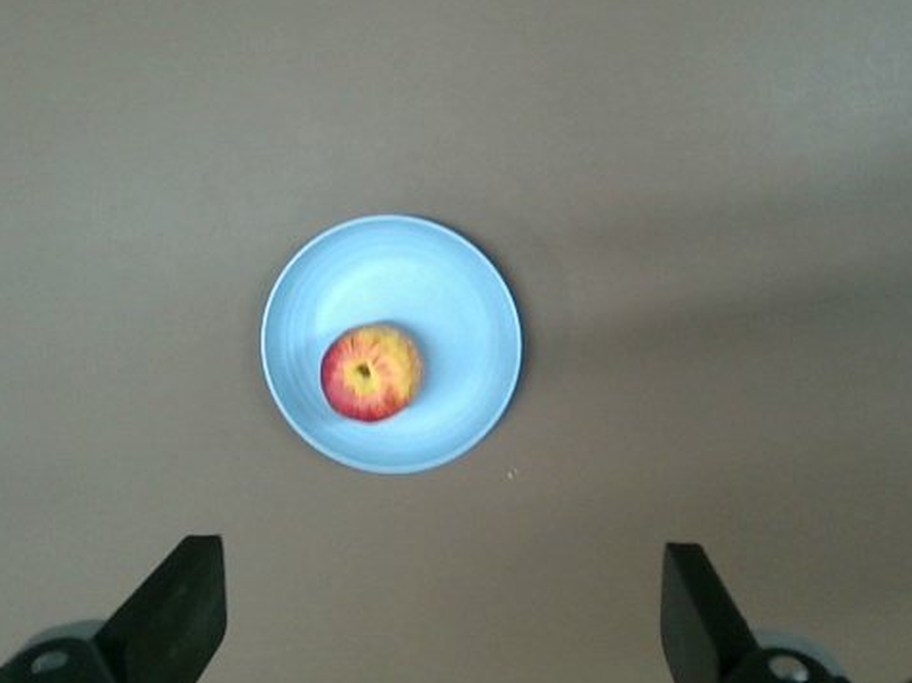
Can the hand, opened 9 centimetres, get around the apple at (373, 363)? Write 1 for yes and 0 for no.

1

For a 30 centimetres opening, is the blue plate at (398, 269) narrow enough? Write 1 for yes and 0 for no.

1

